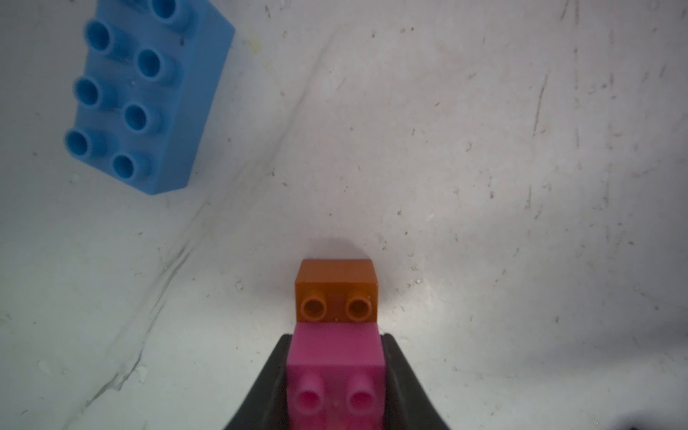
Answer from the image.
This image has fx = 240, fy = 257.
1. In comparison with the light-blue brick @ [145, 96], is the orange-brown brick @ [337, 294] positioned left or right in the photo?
right
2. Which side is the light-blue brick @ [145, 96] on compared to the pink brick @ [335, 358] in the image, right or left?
left
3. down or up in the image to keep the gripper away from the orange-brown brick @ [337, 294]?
down
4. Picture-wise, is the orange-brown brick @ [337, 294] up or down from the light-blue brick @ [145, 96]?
down
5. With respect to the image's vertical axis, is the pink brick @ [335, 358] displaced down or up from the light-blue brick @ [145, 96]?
down
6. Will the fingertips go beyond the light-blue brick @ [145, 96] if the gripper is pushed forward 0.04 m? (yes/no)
yes
